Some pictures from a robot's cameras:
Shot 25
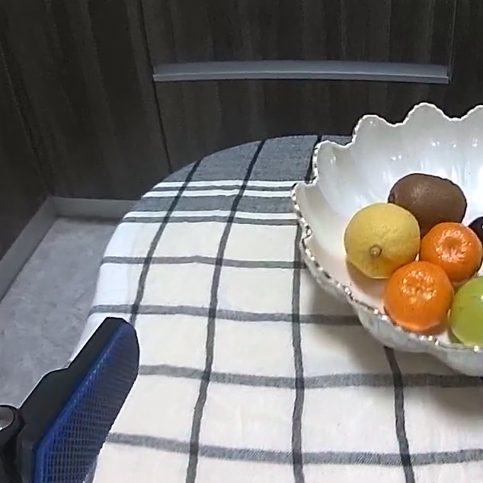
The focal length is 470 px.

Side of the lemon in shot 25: right.
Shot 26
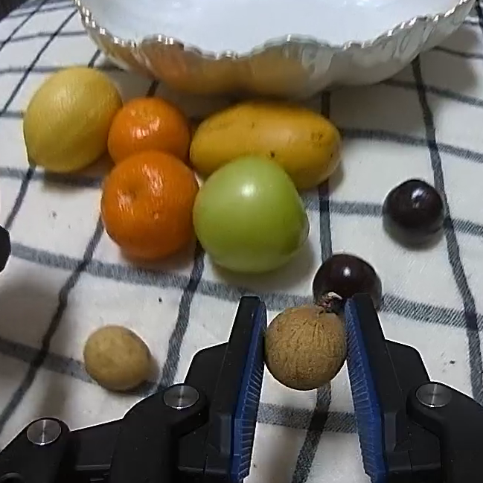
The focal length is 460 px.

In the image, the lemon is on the left.
